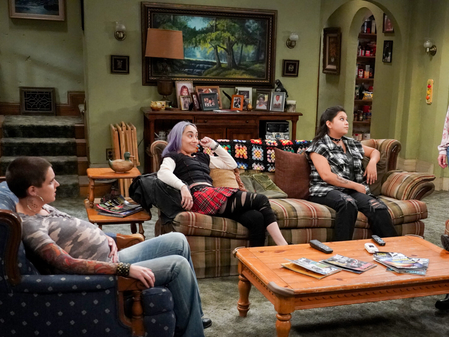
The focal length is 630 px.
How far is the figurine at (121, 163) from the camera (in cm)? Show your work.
Edges: (108, 164), (130, 154)
Physical size ~ 17.5 cm
Apparent size = sqrt((130 - 108)**2 + (164 - 154)**2) = 24 px
Distance = focal length * physical size / apparent size = 630 * 17.5 / 24 = 459.4 cm
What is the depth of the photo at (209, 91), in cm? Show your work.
Edges: (195, 91), (219, 91)
Physical size ~ 27.7 cm
Apparent size = 219 - 195 = 24 px
Distance = focal length * physical size / apparent size = 630 * 27.7 / 24 = 727.1 cm
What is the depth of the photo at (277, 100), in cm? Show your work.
Edges: (278, 91), (276, 111)
Physical size ~ 22.1 cm
Apparent size = sqrt((278 - 276)**2 + (111 - 91)**2) = 20 px
Distance = focal length * physical size / apparent size = 630 * 22.1 / 20 = 696.1 cm
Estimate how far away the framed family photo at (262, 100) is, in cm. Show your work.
Edges: (263, 89), (263, 110)
Physical size ~ 23.7 cm
Apparent size = 110 - 89 = 21 px
Distance = focal length * physical size / apparent size = 630 * 23.7 / 21 = 711.0 cm
